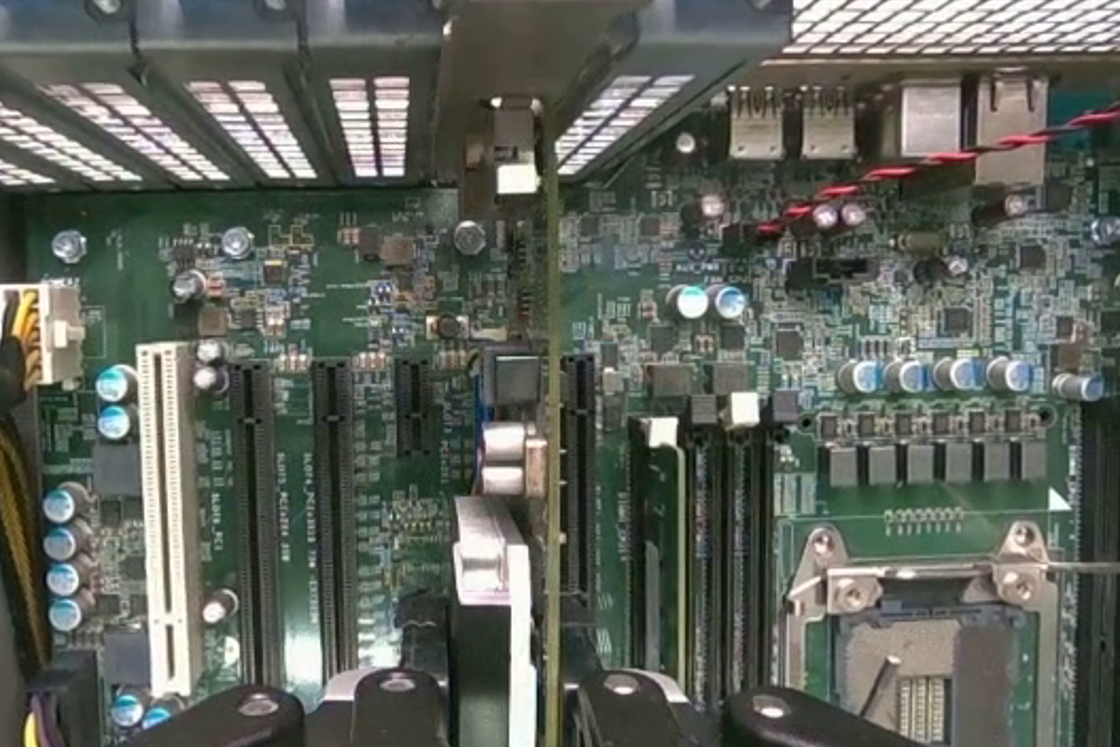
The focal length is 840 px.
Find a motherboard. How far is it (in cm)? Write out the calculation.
Location: (821, 421)
Endpoints: (40, 407), (1075, 468)
Size in the image = sqrt((1075 - 40)^2 + (468 - 407)^2) = 1037 px
True size: about 27.4 cm
Distance = focal length * true size / size in the image = 840 * 27.4 / 1037 = 22.2 cm
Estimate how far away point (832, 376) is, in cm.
21.9
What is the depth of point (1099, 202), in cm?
22.1
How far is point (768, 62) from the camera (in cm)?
17.9
